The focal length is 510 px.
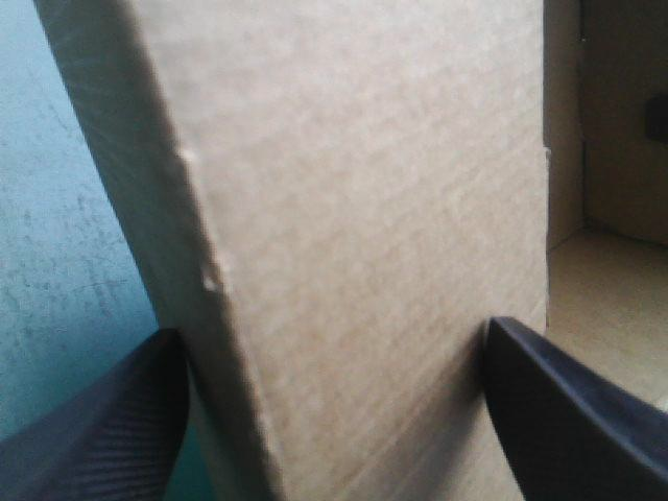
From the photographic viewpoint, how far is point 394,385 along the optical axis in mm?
98

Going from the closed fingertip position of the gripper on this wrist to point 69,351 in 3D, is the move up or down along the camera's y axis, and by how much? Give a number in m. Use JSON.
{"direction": "down", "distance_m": 0.044}

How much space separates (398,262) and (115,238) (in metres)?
0.299

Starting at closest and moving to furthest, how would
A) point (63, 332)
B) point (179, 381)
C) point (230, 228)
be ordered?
point (230, 228)
point (179, 381)
point (63, 332)

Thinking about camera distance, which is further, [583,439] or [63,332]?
[63,332]

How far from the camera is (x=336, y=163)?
0.080 m

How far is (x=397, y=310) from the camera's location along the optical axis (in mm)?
96

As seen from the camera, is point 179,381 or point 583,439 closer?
point 583,439

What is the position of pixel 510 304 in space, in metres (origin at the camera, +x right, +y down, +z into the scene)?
(0.047, 0.020, 0.133)

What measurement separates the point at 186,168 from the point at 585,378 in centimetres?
7.4

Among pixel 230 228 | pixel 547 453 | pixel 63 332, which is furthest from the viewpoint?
pixel 63 332

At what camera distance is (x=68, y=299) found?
0.320 meters

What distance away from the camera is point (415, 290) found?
0.100 metres

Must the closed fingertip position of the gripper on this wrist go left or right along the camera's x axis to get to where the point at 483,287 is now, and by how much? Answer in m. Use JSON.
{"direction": "right", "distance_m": 0.034}

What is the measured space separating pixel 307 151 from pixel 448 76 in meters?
0.039

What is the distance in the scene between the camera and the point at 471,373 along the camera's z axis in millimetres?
121

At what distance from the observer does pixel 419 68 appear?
9.2 centimetres

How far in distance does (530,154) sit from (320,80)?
76 millimetres

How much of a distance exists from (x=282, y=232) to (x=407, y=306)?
1.41 inches

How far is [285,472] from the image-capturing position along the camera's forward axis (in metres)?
0.081

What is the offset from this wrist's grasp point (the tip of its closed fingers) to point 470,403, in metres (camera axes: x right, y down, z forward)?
(0.032, 0.011, 0.003)

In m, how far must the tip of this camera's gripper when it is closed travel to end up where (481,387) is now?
0.035

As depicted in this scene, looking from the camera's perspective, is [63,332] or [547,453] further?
[63,332]

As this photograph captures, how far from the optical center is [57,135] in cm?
35.9

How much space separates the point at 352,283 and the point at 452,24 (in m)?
0.052

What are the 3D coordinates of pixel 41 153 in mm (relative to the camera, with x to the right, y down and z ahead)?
(-192, -47, 347)

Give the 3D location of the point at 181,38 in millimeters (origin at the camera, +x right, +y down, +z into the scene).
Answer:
(-17, -22, 60)
